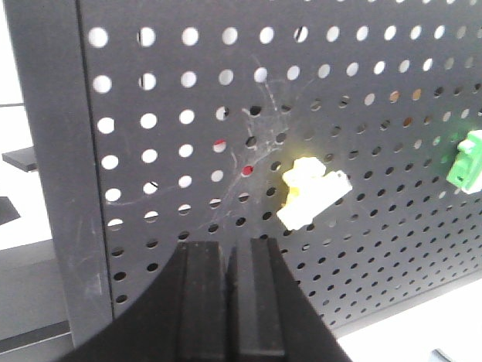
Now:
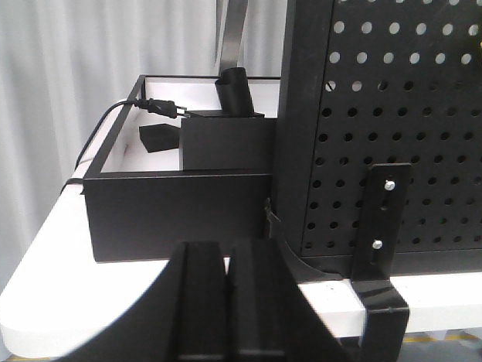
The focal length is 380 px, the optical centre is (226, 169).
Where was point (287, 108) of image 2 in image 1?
[70, 310]
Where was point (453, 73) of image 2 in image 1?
[256, 230]
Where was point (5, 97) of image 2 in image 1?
out of view
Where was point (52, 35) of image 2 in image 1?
out of view
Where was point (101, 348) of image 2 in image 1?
on the gripper
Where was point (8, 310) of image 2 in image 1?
out of view
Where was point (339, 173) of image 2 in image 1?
hidden
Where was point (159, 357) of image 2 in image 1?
on the gripper
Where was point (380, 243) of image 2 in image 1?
out of view
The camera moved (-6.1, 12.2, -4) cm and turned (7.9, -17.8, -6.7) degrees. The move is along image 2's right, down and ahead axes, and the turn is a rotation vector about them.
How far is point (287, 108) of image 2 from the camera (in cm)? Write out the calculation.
Same point in image 1: (70, 310)
Lens distortion: small
With the camera's turn undone = (70, 310) rotated by (-7.9, 17.8, 6.7) degrees = (173, 346)
Parallax in y = 346 - 108 = 238 px
Pixels from centre = 346 - 169 = 177 px
Depth = (focal length * move down - pixels from centre * move ahead) / parallax = (380 * 12.2 - 177 * (-4)) / 238 = (4636 - (-708)) / 238 = 5344 / 238 = 22.5 cm
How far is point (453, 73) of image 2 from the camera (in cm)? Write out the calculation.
Same point in image 1: (256, 230)
Lens distortion: small
With the camera's turn undone = (256, 230) rotated by (-7.9, 17.8, 6.7) degrees = (373, 303)
Parallax in y = 303 - 73 = 230 px
Pixels from centre = 303 - 169 = 134 px
Depth = (focal length * move down - pixels from centre * move ahead) / parallax = (380 * 12.2 - 134 * (-4)) / 230 = (4636 - (-536)) / 230 = 5172 / 230 = 22.5 cm
